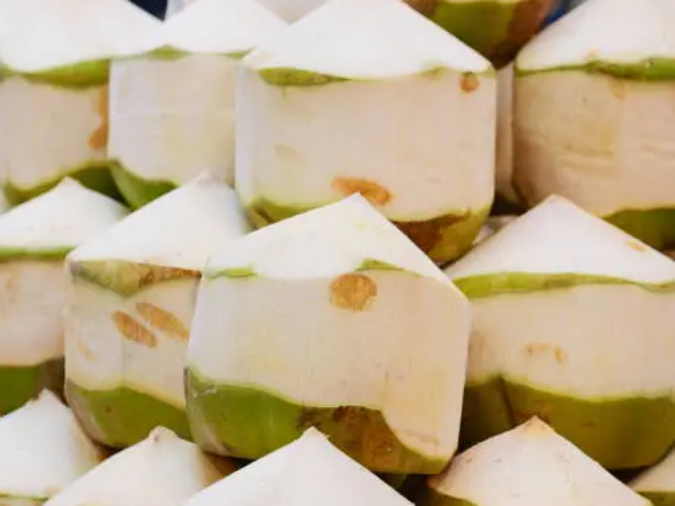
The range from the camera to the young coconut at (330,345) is 111.8 centimeters.
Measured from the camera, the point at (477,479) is 115.9 centimeters away.
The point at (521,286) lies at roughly 118.5 centimeters from the camera.
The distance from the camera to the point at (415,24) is 121.4 centimeters.
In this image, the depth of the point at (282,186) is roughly 120.7 centimeters.
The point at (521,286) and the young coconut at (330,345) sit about 11.8 centimeters from each other.
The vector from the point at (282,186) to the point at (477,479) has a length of 17.3 centimeters.
